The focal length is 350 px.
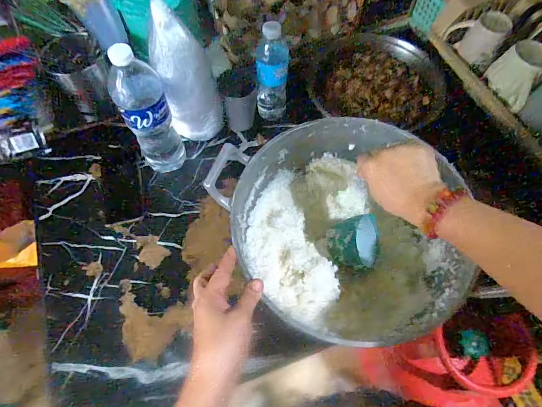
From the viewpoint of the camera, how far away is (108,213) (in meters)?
0.65

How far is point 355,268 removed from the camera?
54.7cm

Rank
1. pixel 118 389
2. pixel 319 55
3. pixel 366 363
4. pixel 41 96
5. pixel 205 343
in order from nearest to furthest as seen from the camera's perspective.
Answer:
pixel 205 343 → pixel 118 389 → pixel 41 96 → pixel 319 55 → pixel 366 363

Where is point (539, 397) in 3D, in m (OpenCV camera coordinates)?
(0.626, 0.452, 0.806)

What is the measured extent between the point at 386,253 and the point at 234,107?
40.3 centimetres

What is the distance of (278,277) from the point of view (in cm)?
51.3

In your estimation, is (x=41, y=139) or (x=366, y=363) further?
(x=366, y=363)

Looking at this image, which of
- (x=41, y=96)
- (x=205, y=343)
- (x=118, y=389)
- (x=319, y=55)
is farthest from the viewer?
(x=319, y=55)

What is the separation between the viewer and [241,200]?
479 millimetres

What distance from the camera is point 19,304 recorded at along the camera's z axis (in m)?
1.12

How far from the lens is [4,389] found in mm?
1062

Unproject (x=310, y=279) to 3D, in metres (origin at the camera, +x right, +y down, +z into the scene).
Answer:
(0.058, 0.112, 0.513)

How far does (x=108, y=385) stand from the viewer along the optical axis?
0.53 metres

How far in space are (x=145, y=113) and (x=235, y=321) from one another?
0.35 m

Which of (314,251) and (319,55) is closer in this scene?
(314,251)

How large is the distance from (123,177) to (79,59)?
21.8 centimetres

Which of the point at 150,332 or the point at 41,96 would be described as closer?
the point at 150,332

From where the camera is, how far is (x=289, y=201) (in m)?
0.57

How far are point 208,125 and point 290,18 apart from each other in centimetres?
25.1

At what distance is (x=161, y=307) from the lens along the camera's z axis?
1.890 feet

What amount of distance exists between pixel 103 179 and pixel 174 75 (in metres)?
0.27

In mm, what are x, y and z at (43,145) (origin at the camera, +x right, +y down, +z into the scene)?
(-421, -108, 640)

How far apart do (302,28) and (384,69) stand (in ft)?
0.64
